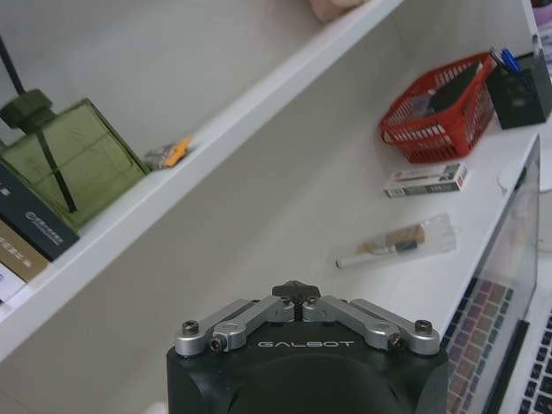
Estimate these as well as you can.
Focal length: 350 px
Report the depth difference of point (348, 106) with respect to point (443, 188).

Approx. 0.102 meters

Report the depth difference of point (406, 78) with respect to point (49, 56).

Approx. 0.432 meters

Report the depth difference of point (336, 150) with respect to point (530, 186).

Approx. 0.426 meters

Length of the straight line joining point (49, 56) and point (530, 186)?

Approx. 0.519 meters

depth of point (250, 98)

Approx. 0.375 meters

